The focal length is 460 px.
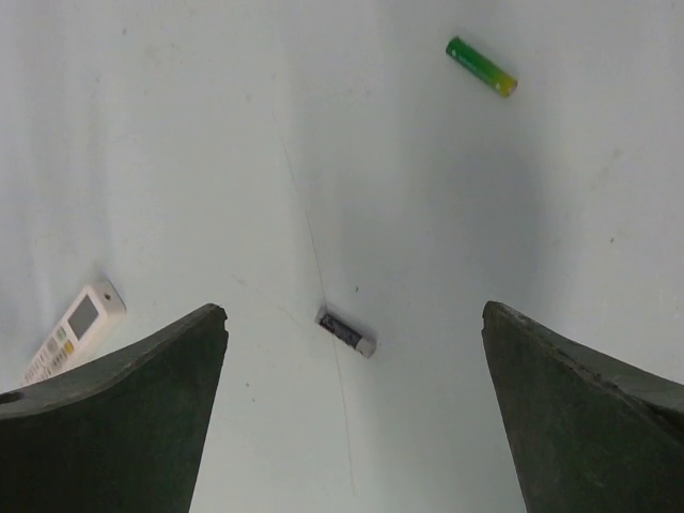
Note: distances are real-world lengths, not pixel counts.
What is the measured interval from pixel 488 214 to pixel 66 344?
0.368m

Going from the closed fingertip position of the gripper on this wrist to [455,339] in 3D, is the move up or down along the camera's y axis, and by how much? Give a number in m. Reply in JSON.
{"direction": "down", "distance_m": 0.030}

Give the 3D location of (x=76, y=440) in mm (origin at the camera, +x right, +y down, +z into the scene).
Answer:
(-41, 28, 71)

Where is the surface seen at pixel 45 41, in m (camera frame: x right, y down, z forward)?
(-0.267, -0.194, 0.418)

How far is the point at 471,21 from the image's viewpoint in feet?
0.812

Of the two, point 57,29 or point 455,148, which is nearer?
point 455,148

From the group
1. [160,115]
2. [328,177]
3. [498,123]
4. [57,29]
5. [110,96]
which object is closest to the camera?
[498,123]

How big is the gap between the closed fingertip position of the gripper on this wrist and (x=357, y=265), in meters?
0.139

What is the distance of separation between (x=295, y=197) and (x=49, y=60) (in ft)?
0.953

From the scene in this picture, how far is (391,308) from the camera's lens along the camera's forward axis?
0.279 m

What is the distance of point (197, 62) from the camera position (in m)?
0.338

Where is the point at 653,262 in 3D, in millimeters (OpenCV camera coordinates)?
(150, 3, 215)

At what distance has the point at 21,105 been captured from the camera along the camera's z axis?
1.440 feet

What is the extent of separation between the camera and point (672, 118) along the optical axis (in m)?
0.208

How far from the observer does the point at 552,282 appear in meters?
0.237

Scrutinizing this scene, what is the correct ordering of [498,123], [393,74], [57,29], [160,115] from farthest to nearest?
1. [57,29]
2. [160,115]
3. [393,74]
4. [498,123]

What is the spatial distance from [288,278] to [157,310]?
0.424 ft

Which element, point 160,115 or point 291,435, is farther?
point 160,115

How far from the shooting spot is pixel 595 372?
3.40 inches

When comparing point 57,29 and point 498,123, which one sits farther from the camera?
point 57,29

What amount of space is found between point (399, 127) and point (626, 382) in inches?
8.43

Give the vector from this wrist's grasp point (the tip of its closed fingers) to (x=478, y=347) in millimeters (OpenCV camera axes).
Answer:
(73, 34, 107)

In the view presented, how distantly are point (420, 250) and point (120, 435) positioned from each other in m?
0.207

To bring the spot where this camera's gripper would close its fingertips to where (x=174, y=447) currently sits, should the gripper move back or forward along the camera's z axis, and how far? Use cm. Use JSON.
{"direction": "back", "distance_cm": 4.1}

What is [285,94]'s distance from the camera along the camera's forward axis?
1.001ft

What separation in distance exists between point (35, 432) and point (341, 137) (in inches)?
9.82

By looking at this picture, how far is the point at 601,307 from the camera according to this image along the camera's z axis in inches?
8.91
